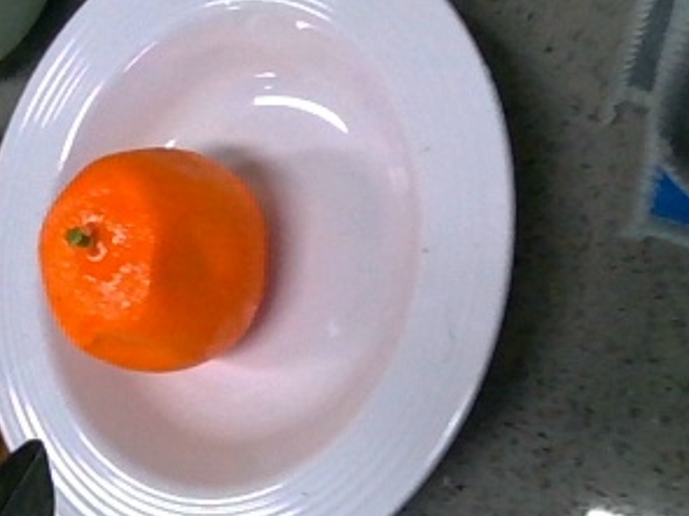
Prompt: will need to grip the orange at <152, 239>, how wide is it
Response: 7.3 centimetres

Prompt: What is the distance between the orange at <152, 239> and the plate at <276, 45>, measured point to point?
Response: 8.6 centimetres

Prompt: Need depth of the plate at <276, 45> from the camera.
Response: 32.1 centimetres

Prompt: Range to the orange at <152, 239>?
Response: 28.1 centimetres

